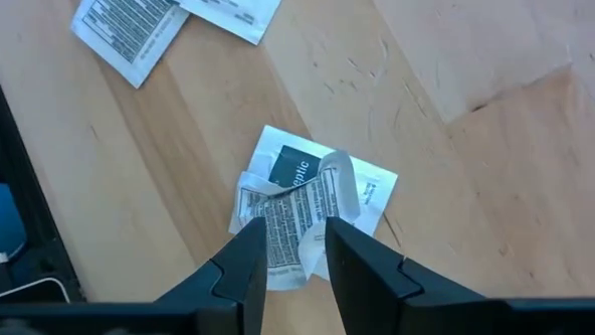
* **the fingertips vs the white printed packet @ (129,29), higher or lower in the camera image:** Lower.
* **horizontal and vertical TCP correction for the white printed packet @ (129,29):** Left: 7.9 cm, up: 6.7 cm.
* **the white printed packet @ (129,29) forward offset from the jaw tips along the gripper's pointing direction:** 7.4 cm.
